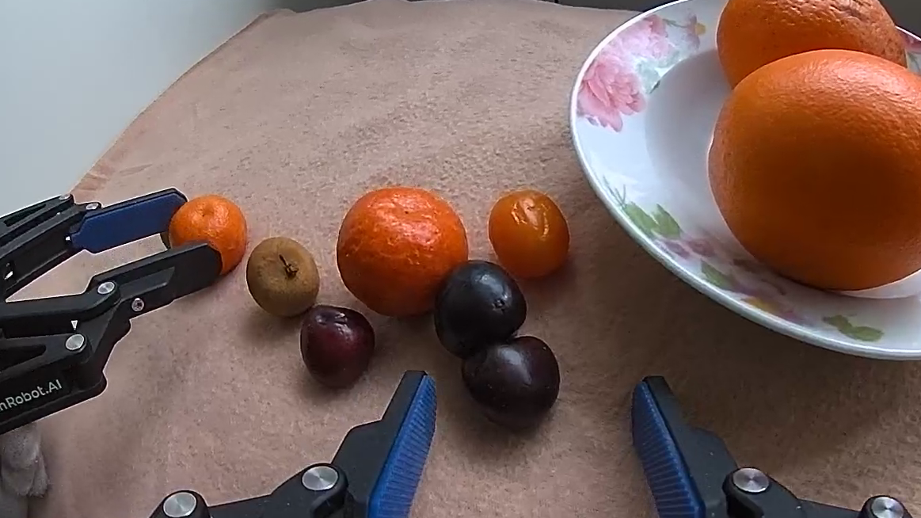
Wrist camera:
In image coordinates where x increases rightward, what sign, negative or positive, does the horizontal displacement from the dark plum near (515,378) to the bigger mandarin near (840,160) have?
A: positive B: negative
A: positive
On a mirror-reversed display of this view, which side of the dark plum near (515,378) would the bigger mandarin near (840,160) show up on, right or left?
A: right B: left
B: left
